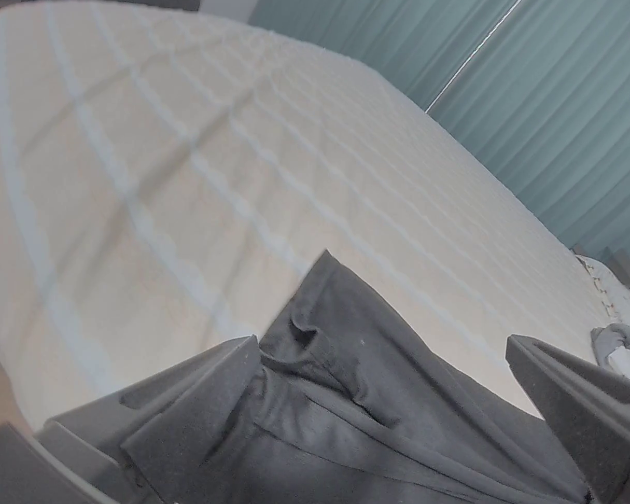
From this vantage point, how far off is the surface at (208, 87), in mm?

299 millimeters

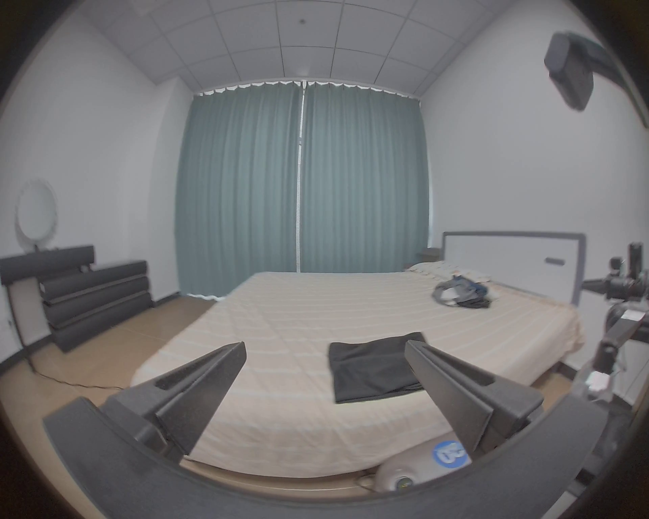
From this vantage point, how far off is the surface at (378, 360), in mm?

412 millimeters

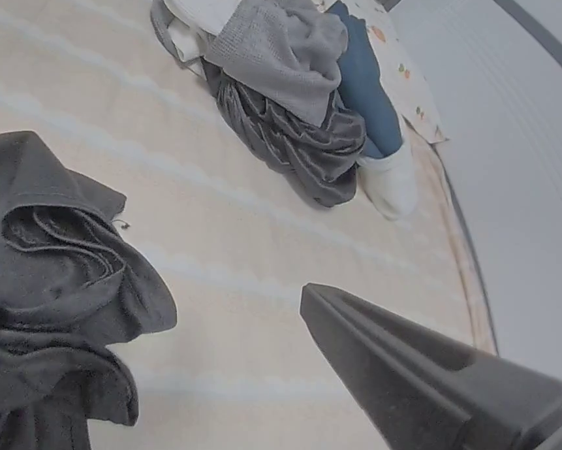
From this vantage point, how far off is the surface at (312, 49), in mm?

335 millimeters

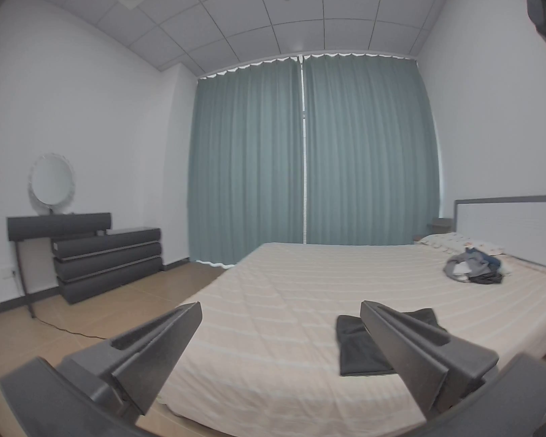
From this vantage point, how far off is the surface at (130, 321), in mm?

891 millimeters

